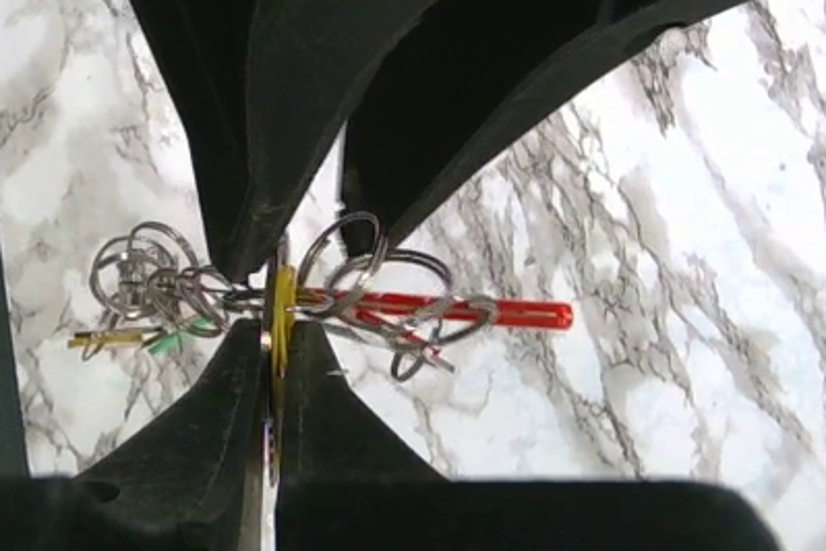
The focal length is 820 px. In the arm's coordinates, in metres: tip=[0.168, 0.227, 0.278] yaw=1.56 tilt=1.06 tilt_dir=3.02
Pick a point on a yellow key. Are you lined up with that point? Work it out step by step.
Yellow key: pixel (282, 317)
Where the gripper would land if lowered vertically: (193, 362)
Gap right in the picture ≈ -0.001 m
Gap up in the picture ≈ 0.003 m
Picture right, in the arm's axes = (cos(yaw), sin(yaw)) = (cos(1.56), sin(1.56)) = (0.011, 1.000)
Picture up, in the arm's axes = (-sin(yaw), cos(yaw)) = (-1.000, 0.011)
Move = gap right × picture right + gap up × picture up = -0.001 × (0.011, 1.000) + 0.003 × (-1.000, 0.011) = (-0.003, -0.001) m
Target = tip + move = (0.168, 0.227) + (-0.003, -0.001) = (0.165, 0.226) m
Distance to move = √((-0.003)² + (-0.001)²) = 0.003 m
Lined up (within 0.02 m)? 0.003 < 0.02, so yes
